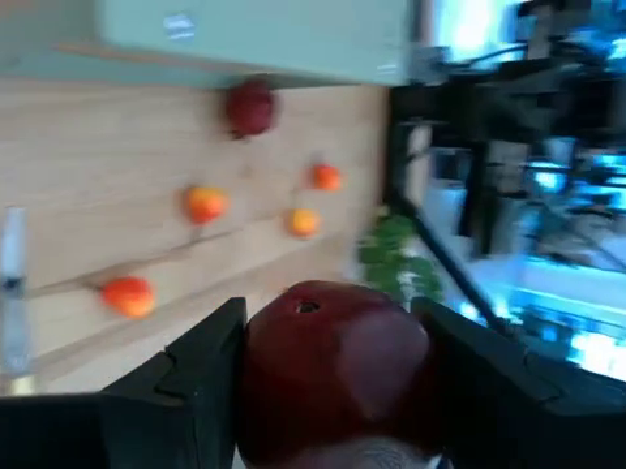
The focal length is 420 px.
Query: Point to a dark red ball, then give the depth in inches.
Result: [334, 365], 3.2 inches
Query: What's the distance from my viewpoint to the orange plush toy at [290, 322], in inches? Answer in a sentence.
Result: I don't see any orange plush toy in this image.
